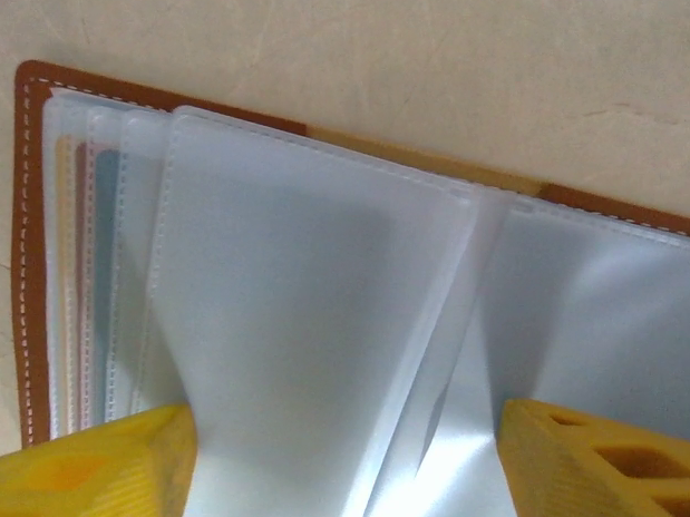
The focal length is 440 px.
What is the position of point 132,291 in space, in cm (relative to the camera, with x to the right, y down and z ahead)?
(-4.5, 0.7, 9.1)

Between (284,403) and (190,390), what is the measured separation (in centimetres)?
2.1

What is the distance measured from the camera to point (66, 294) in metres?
0.095

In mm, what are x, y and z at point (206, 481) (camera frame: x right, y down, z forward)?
(-32, 52, 100)

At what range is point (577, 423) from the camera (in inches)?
3.06

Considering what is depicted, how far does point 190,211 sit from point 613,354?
87 mm

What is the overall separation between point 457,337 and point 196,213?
56 millimetres

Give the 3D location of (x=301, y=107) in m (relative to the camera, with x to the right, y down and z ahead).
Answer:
(-0.008, -0.029, 0.084)

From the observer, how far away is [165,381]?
0.094 metres

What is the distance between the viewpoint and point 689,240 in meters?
0.081

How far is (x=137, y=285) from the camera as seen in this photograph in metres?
0.090

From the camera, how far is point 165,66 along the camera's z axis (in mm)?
84

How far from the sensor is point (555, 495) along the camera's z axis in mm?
71

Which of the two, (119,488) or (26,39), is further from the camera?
(26,39)

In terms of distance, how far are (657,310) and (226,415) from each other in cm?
8.9

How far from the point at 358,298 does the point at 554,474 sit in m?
0.044

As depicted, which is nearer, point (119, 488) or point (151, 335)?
point (119, 488)

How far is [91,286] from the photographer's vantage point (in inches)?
3.66

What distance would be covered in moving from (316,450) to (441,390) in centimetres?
3.0

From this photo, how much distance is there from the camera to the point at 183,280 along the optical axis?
0.288 feet
